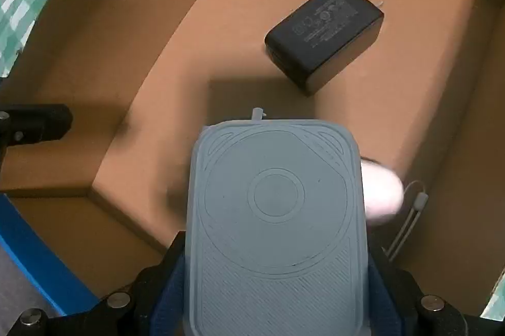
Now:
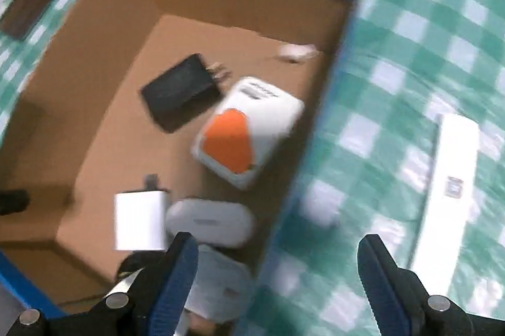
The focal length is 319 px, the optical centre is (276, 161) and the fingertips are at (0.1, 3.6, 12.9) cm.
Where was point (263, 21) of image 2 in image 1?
out of view
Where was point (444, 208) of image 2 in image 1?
out of view
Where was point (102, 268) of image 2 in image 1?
[158, 225]
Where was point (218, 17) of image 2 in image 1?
out of view
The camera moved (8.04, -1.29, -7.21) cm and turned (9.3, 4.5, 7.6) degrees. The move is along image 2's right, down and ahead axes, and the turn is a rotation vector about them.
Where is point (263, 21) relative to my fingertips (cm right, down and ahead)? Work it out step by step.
In image 1: out of view, so can't triangulate
Depth: about 28.4 cm
Right of the camera: about -1.2 cm
Down from the camera: about -13.5 cm
From the fingertips = (right, down, depth) - fingertips = (-1.2, -13.5, 28.4) - (0.1, 3.6, 12.9) = (-1.3, -17.1, 15.5) cm
Would closing now pinch that exact spot? no
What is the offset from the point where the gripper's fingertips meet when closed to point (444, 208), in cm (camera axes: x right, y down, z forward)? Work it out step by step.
In image 1: out of view, so can't triangulate
Depth: about 24.0 cm
Right of the camera: about 14.3 cm
Down from the camera: about 4.0 cm
From the fingertips = (right, down, depth) - fingertips = (14.3, 4.0, 24.0) - (0.1, 3.6, 12.9) = (14.2, 0.4, 11.1) cm
Would closing now pinch that exact spot? no
